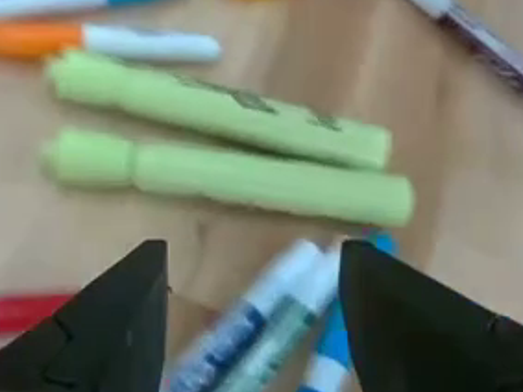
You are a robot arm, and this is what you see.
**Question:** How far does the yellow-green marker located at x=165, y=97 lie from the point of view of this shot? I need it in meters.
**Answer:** 0.201 meters.

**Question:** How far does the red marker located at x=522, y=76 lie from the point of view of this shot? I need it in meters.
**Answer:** 0.245 meters.

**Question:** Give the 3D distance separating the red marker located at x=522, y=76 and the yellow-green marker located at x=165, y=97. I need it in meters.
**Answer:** 0.151 meters.

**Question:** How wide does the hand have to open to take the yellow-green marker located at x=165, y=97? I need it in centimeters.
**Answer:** 1.6 centimeters.

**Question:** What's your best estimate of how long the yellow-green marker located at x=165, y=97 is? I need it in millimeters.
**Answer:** 119 millimeters.

